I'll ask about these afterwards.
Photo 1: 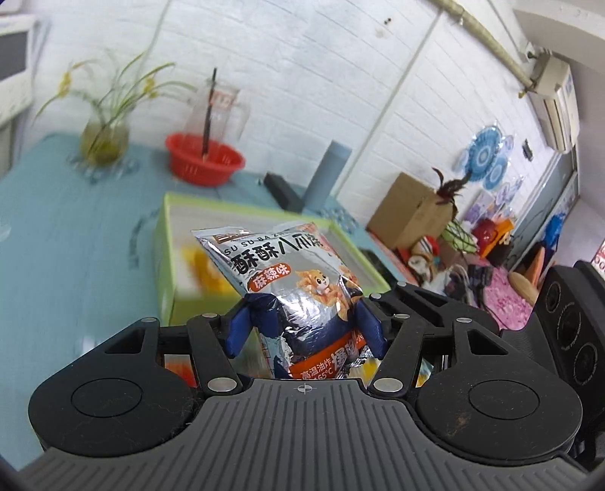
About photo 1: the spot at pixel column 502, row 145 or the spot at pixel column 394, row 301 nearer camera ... the spot at pixel column 394, row 301
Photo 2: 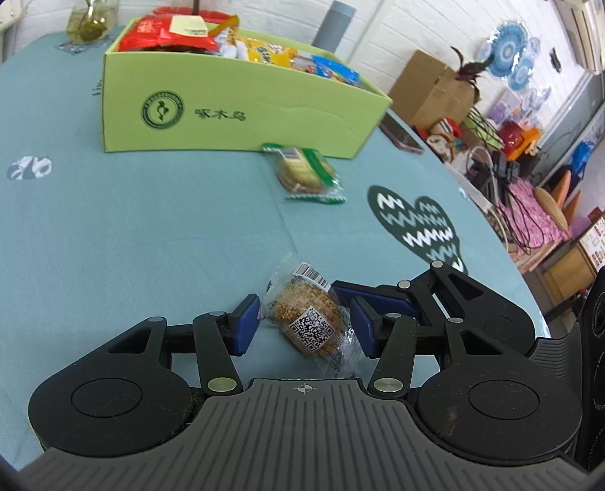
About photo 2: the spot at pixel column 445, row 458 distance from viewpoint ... 37 millimetres
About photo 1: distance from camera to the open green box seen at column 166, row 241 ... 256 millimetres
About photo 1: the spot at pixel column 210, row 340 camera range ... 80 millimetres
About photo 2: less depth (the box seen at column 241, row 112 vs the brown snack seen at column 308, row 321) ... the brown snack
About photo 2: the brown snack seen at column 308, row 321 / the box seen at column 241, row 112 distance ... 180 millimetres
